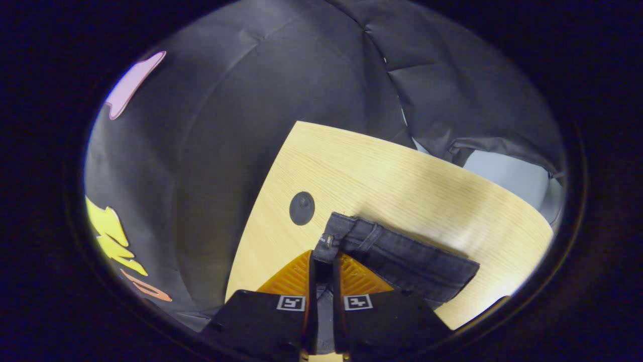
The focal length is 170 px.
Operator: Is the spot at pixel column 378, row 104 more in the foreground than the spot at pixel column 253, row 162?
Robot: no
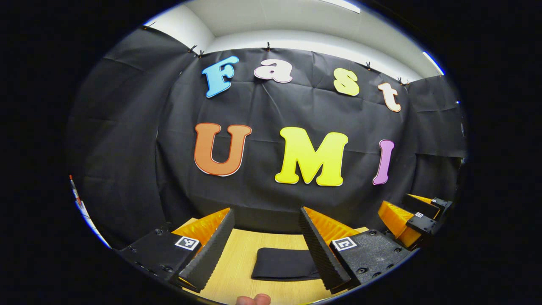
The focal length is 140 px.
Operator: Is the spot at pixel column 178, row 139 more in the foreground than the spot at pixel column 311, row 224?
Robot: no
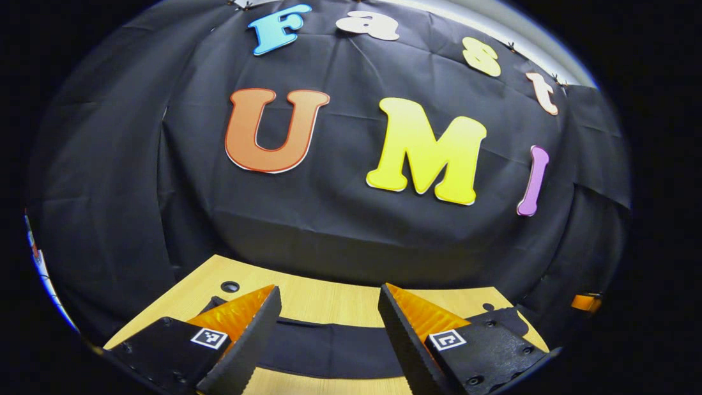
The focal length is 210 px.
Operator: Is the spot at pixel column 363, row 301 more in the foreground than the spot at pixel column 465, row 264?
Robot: yes
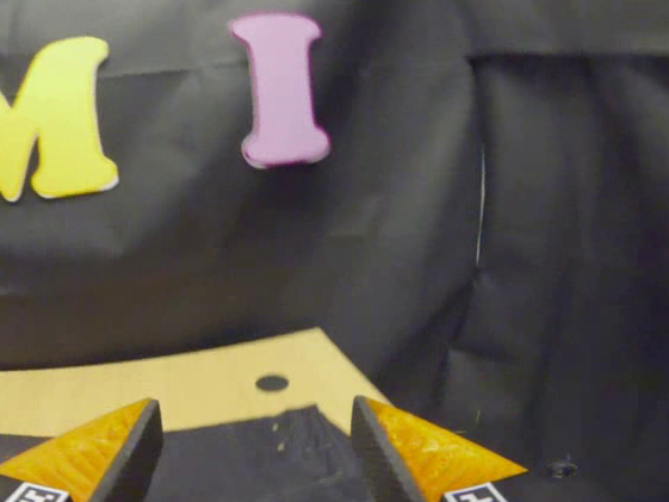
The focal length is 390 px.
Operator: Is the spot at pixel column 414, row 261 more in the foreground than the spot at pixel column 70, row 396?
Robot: no
